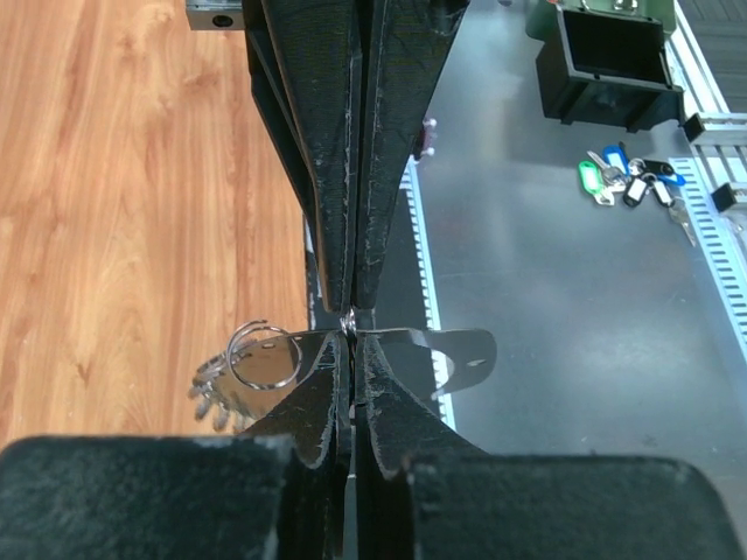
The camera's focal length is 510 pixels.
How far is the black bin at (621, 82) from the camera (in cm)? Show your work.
Physical size: about 16.8 cm
Opposite edges: (535, 61), (670, 78)
Size in pixels = sqrt((670 - 535)^2 + (78 - 61)^2) = 136 px
Distance from the camera = focal length * physical size / size in pixels = 510 * 16.8 / 136 = 63.0 cm
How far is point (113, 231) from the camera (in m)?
0.508
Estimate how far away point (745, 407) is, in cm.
51.9
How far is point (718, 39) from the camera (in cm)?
207.2
